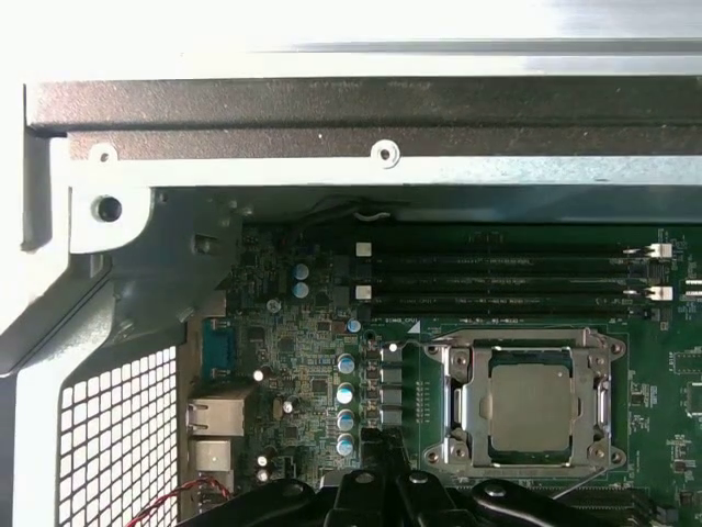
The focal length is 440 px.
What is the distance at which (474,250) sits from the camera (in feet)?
0.726

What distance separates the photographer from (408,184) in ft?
0.250

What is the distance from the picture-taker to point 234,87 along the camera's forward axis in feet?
0.244

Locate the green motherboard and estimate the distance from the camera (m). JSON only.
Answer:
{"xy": [296, 351], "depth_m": 0.224}

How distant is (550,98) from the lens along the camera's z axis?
0.073 m

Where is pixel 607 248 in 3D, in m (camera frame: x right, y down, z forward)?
(0.130, -0.010, 0.219)

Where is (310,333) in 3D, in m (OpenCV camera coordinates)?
(-0.021, 0.033, 0.224)

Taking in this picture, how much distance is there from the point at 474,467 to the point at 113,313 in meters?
0.192

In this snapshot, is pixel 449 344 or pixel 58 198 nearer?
pixel 58 198

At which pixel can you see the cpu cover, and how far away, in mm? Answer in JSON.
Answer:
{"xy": [459, 405], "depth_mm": 216}

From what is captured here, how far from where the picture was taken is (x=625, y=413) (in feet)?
0.722

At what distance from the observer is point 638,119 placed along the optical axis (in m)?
0.073

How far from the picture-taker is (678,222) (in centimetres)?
21.9

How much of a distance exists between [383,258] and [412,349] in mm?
49

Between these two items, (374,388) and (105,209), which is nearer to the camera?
(105,209)

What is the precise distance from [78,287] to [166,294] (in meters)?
0.043

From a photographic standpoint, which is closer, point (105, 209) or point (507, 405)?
point (105, 209)

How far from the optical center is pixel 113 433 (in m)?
0.140

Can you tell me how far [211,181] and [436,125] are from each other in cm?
4.0
